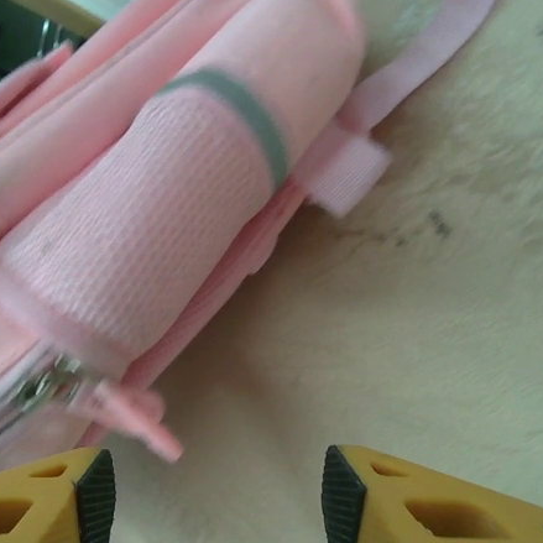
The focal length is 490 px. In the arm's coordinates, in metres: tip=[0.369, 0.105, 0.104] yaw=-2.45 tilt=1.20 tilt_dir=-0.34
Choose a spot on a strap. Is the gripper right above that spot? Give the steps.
Strap: pixel (405, 73)
Going straight down, the gripper lands at: (472, 491)
Gap right in the picture ≈ 0.014 m (measured parallel to the ground, though from here the point appears left of the landing spot)
Gap up in the picture ≈ 0.158 m
Picture right, in the arm's axes = (cos(yaw), sin(yaw)) = (cos(-2.45), sin(-2.45)) = (-0.770, -0.638)
Picture up, in the arm's axes = (-sin(yaw), cos(yaw)) = (0.638, -0.770)
Move = gap right × picture right + gap up × picture up = 0.014 × (-0.770, -0.638) + 0.158 × (0.638, -0.770) = (0.090, -0.131) m
Goal = tip + move = (0.369, 0.105) + (0.090, -0.131) = (0.459, -0.026) m
Distance to move = √(0.090² + (-0.131)²) = 0.159 m
Lined up (within 0.02 m)? 0.159 ≥ 0.02, so no
